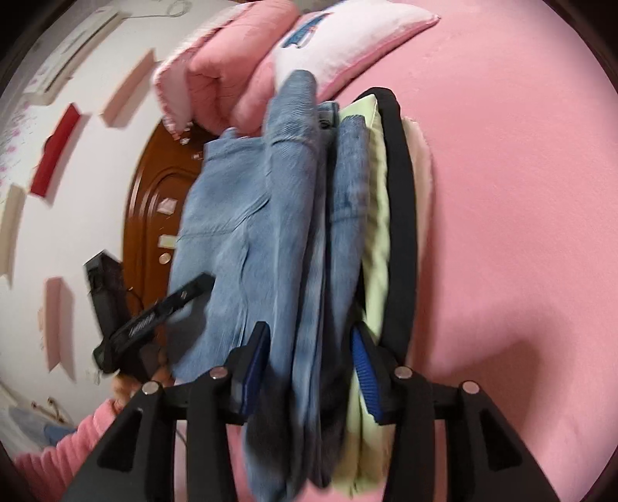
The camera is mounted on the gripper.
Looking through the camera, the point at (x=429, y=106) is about 168 millimetres away.
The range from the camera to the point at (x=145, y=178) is 759 millimetres.
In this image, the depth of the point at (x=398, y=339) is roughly 98 millimetres.
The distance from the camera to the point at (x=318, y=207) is 111 millimetres.
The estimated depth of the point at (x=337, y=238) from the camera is 108 millimetres.
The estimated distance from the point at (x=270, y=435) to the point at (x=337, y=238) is 96 millimetres.
